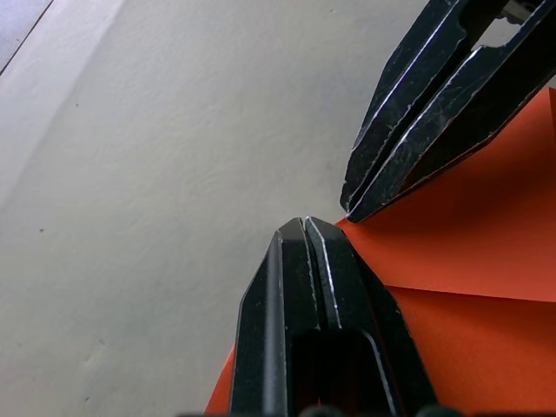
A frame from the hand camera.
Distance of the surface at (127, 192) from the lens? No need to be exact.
117mm
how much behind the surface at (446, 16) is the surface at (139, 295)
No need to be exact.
23mm
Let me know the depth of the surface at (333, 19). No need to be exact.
135mm
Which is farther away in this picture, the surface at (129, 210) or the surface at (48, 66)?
the surface at (48, 66)
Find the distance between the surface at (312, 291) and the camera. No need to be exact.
64mm
